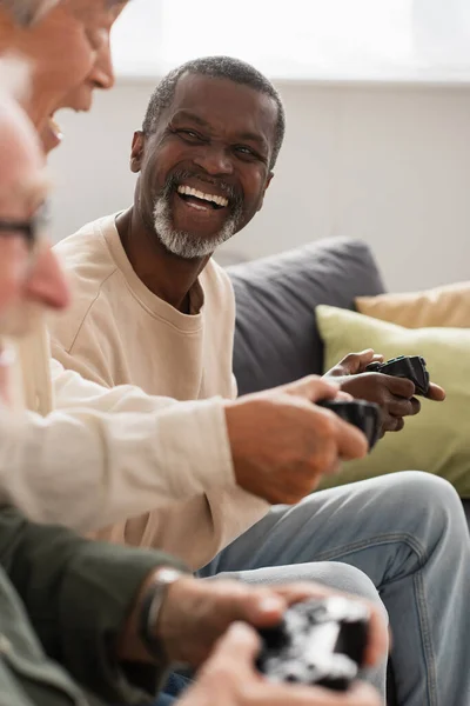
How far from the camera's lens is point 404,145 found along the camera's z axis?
3.44 m

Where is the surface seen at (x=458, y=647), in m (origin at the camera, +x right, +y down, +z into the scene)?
(0.35, 0.46, 1.79)

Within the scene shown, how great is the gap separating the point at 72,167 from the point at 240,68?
1.48 metres

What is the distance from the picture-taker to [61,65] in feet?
3.64

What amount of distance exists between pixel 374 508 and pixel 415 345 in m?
0.64

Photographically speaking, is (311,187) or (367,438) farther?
(311,187)

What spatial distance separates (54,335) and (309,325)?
106cm

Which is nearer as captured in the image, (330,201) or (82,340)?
(82,340)

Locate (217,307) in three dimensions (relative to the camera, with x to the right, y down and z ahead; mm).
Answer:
(-29, -77, 1922)

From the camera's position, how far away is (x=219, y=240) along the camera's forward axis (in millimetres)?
1815

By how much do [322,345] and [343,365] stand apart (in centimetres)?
82

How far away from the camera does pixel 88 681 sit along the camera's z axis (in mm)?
908

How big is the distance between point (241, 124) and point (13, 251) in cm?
100

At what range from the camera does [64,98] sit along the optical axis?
3.73 ft

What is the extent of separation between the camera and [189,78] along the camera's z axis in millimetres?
1824

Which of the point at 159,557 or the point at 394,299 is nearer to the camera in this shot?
the point at 159,557

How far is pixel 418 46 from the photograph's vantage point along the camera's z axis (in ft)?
10.8

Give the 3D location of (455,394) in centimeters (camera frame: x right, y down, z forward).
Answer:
(45, 8, 230)

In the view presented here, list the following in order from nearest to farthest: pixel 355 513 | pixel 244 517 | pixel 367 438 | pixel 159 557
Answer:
pixel 159 557
pixel 367 438
pixel 244 517
pixel 355 513

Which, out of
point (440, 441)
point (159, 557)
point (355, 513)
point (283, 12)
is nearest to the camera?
point (159, 557)

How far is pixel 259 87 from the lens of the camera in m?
1.83

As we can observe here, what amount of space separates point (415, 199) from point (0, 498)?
2.63 meters

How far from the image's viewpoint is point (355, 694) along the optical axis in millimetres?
745
